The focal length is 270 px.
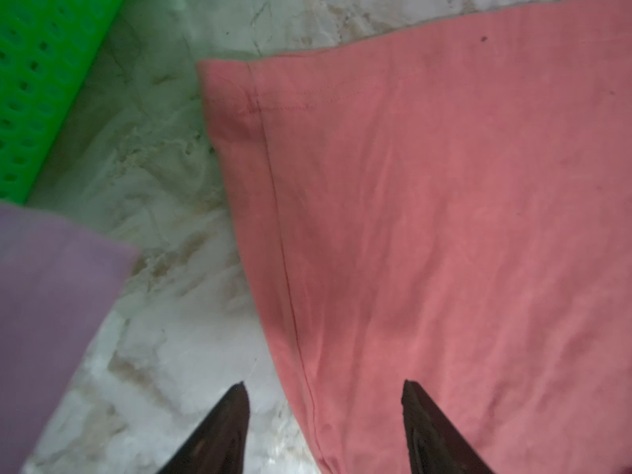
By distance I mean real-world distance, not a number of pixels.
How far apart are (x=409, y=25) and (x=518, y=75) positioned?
6.5cm

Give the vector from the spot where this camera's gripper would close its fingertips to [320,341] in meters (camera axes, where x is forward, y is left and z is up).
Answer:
(0.041, 0.001, 0.004)

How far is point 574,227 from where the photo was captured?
0.138 meters

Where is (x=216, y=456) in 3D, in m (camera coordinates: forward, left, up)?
(0.064, 0.024, -0.050)

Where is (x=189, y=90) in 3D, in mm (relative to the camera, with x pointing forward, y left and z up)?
(136, 62, 67)

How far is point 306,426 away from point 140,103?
17.0 cm

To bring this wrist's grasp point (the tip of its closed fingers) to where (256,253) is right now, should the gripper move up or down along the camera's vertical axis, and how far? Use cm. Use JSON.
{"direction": "up", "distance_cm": 4.6}

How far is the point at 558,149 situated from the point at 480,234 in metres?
0.063

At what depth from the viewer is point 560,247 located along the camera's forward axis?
0.450 feet

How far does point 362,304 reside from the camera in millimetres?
134

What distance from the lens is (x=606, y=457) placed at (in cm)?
13.4

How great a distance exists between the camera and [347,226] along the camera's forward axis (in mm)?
135

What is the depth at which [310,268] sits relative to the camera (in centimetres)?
13.4

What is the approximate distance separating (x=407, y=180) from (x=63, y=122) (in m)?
0.160

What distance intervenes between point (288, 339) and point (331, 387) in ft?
0.104

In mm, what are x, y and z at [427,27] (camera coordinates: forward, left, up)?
(142, -59, 103)

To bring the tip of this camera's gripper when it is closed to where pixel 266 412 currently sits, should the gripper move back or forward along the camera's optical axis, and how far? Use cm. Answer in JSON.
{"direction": "forward", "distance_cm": 3.9}

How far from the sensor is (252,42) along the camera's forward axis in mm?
138

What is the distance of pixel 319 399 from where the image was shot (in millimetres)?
132

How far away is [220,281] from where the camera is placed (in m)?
0.133

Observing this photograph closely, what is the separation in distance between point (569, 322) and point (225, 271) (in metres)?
0.184

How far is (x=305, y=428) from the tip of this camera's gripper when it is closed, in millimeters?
54
